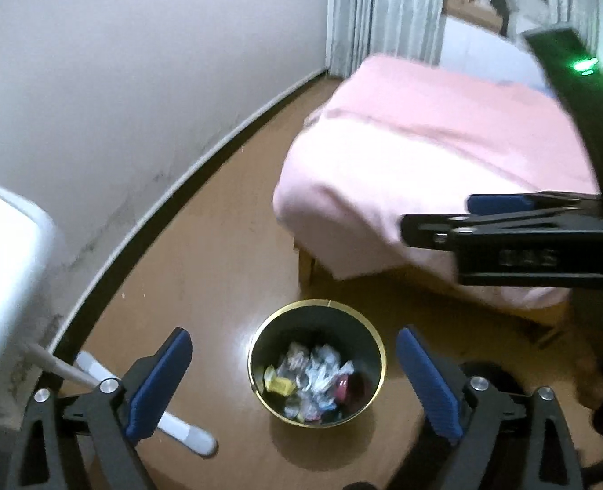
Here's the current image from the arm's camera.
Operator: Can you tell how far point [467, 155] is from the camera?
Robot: 605 millimeters
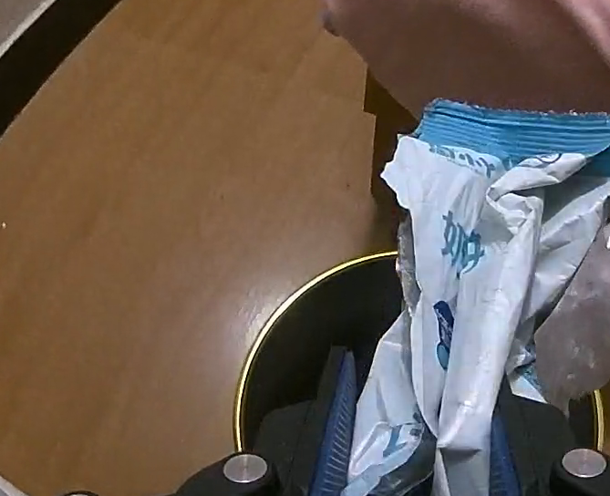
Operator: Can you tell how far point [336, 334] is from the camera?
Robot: 431 millimeters
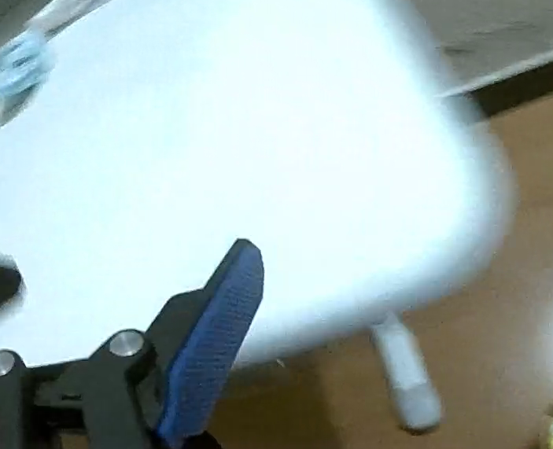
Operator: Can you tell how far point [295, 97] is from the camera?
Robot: 235 millimeters
